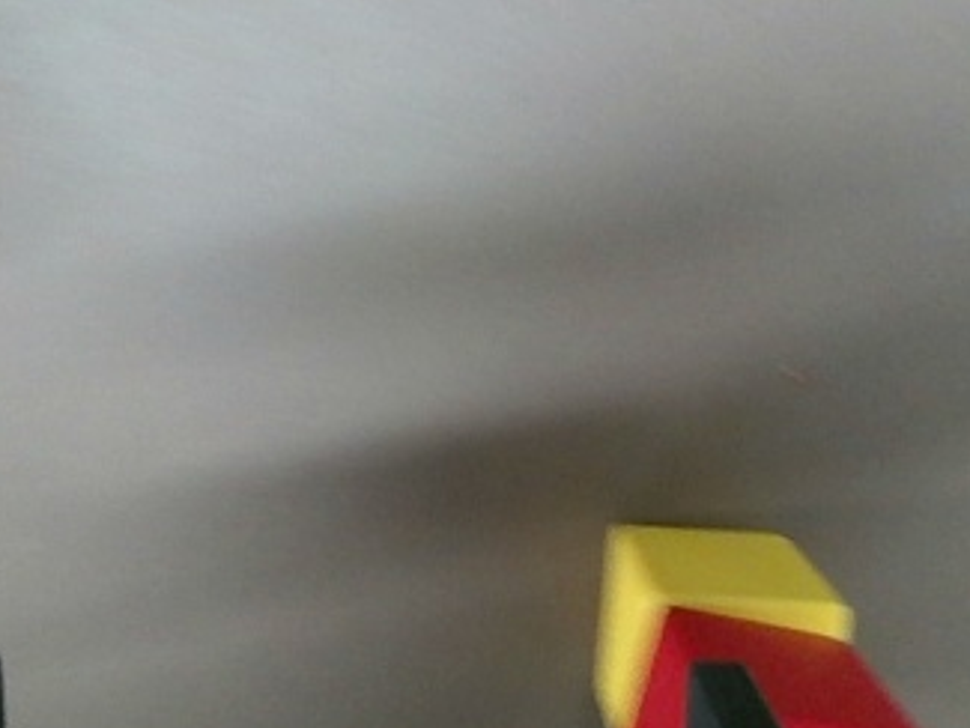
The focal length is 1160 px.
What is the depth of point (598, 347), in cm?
32.2
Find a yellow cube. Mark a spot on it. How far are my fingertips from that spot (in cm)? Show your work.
Where the fingertips would meet: at (348, 685), depth ≈ 16.4 cm
Yellow cube: at (753, 577), depth ≈ 29.8 cm
Forward = object depth - fingertip depth = 29.8 - 16.4 = 13.4 cm
Right of the fingertips ≈ 9.6 cm
Down from the fingertips ≈ 2.3 cm
Total distance = sqrt(forward^2 + right^2 + down^2) = sqrt(13.4^2 + 9.6^2 + 2.3^2) = 16.6 cm
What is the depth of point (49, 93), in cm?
31.1
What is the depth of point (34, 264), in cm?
31.6
